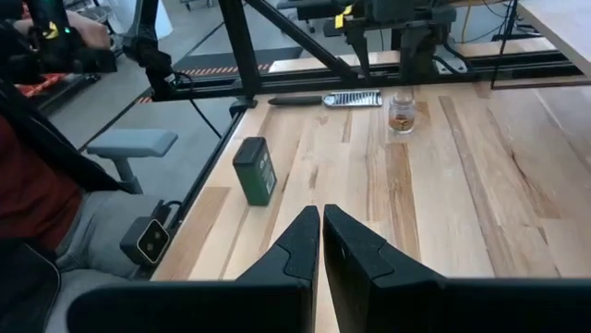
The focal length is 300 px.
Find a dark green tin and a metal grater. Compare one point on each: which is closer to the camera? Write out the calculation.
Dark green tin: pixel (254, 170), depth ≈ 38.5 cm
Metal grater: pixel (351, 98), depth ≈ 60.8 cm
Comparison: 38.5 < 60.8
Answer: dark green tin
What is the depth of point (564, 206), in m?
0.35
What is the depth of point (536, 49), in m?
0.60
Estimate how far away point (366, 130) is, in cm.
52.2
